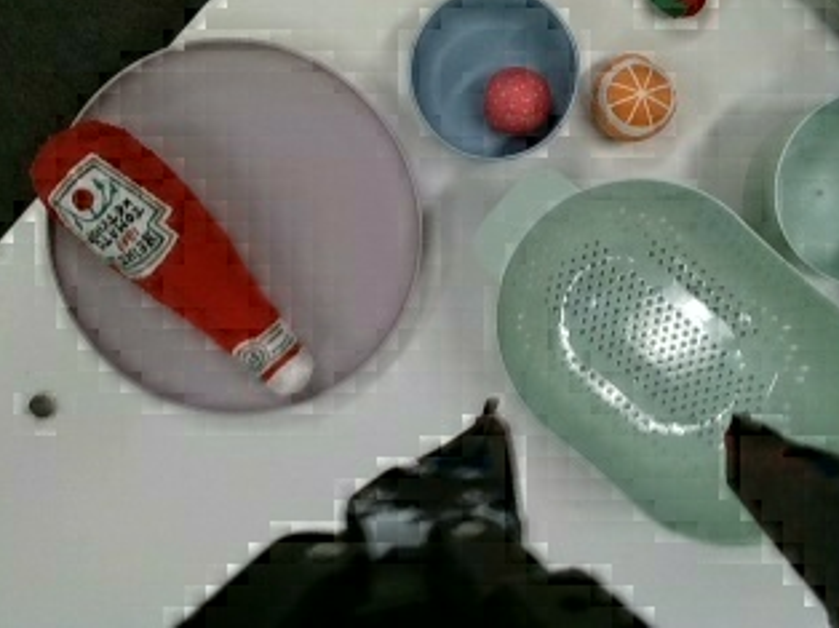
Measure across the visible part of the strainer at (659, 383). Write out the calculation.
Actual size ≈ 17.4 cm
Opposite edges: (592, 459), (776, 254)
Size in pixels = √((776 − 592)² + (459 − 254)²) = 275 px
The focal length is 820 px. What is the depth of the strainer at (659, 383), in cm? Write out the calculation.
Depth = focal length × actual size ÷ size in pixels = 820 × 17.4 ÷ 275 = 51.9 cm
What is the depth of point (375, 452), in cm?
58.0
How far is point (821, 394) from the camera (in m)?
0.520
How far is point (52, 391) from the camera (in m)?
0.578
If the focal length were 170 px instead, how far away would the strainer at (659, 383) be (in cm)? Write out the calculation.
Depth = focal length × actual size ÷ size in pixels = 170 × 17.4 ÷ 275 = 10.8 cm
